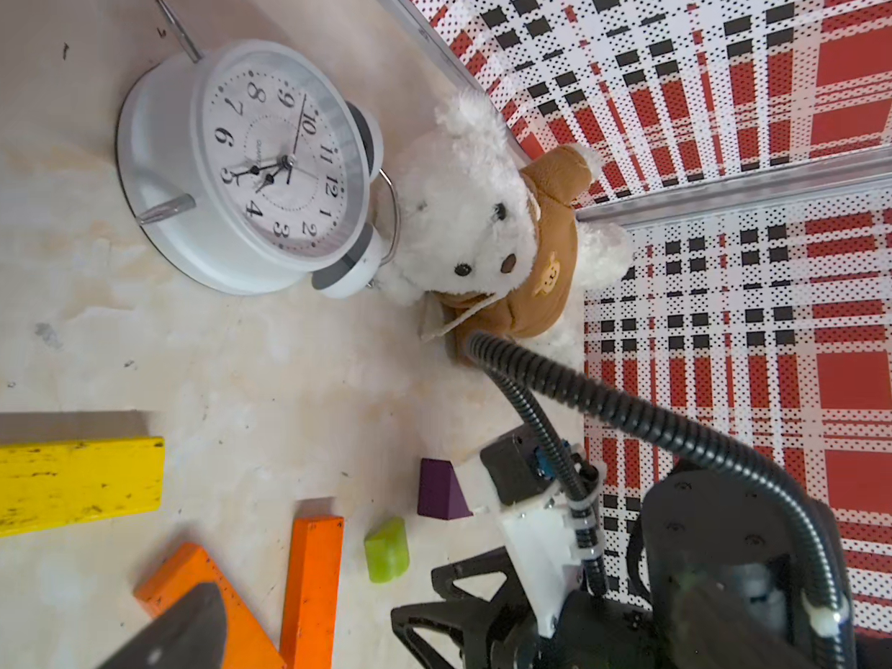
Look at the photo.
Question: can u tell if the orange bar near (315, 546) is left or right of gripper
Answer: Left, no doubt.

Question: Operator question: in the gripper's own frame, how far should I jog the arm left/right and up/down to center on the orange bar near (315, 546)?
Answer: You'd move 77 mm to the left and 143 mm down.

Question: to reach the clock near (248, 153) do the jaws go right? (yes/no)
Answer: No

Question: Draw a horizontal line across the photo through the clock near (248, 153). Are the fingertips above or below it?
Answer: The fingertips appear below the clock near (248, 153) in the photo.

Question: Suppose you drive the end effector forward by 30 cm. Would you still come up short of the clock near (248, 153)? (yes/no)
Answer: No

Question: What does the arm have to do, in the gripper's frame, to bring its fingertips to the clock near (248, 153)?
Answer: The TCP reaches the clock near (248, 153) after a tool-frame translation of 92 mm to the left, 56 mm up and 174 mm forward.

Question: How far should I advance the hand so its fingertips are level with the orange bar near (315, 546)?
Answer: 138 mm in the pointing direction.

